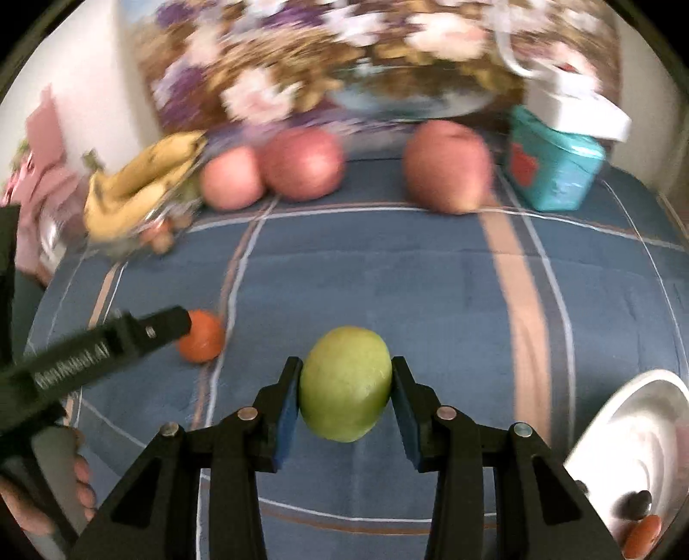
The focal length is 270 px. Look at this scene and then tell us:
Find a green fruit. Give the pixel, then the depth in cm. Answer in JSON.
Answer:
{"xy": [346, 384], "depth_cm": 9.5}

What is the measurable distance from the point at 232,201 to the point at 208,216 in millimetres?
45

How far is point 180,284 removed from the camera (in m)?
0.212

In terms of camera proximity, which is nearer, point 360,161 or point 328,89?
point 328,89

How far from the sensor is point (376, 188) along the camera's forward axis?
233 mm

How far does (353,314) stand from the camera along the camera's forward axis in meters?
0.168

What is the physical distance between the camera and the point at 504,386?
4.97 inches

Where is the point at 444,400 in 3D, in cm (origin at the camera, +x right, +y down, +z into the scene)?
(5.6, 5.8, 13.1)

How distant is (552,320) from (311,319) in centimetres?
16.5

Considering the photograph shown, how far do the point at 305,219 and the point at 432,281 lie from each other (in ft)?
0.399

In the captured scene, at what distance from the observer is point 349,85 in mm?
201

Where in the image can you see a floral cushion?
(301, 65)

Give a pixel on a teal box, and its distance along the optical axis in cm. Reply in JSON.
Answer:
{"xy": [553, 168], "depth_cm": 15.2}

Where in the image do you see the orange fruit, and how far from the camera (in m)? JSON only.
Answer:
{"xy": [202, 336], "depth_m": 0.154}

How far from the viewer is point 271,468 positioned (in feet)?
0.209

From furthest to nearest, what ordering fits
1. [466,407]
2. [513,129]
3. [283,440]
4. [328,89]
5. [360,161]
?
[360,161]
[328,89]
[513,129]
[466,407]
[283,440]

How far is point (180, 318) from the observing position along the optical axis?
126 mm

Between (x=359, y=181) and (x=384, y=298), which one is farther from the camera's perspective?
(x=359, y=181)

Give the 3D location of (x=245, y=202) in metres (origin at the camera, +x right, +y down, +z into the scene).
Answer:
(-0.099, -0.094, 0.243)

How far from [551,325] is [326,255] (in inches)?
6.70

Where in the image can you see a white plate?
[637, 431]

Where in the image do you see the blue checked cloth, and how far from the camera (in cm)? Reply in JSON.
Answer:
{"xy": [387, 280], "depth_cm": 17.6}

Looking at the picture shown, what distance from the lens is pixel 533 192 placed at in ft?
0.615
